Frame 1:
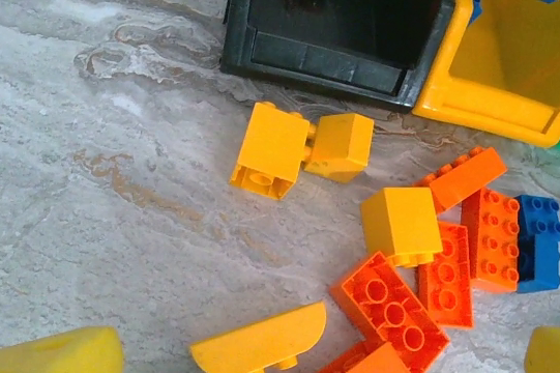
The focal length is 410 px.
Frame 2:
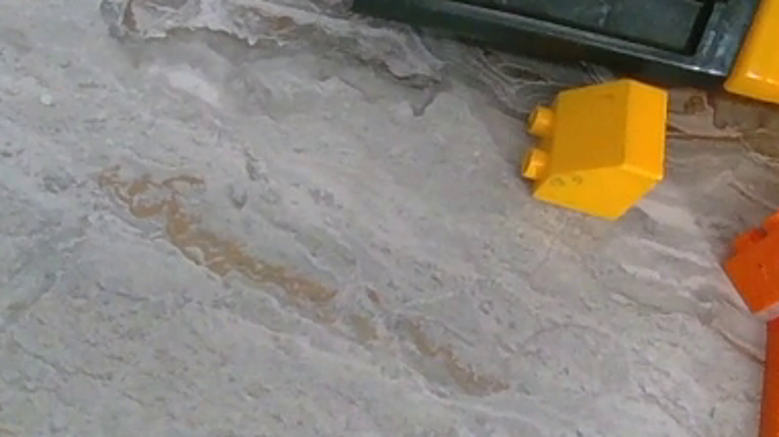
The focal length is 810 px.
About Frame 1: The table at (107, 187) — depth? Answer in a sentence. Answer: As far as I can tell, the table at (107, 187) is 20.7 centimeters from the camera.
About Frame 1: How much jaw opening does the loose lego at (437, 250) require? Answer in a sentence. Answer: For the loose lego at (437, 250), the width is 4.3 centimeters.
